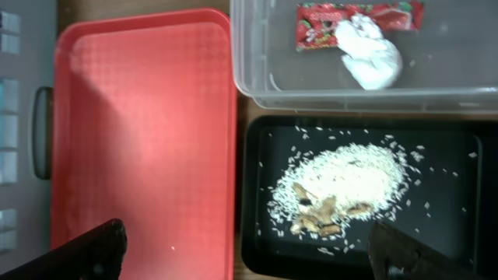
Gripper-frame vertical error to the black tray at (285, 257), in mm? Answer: 199 mm down
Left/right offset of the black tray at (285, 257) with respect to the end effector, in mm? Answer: 49 mm to the right
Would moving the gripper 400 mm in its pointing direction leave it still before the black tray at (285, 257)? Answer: No
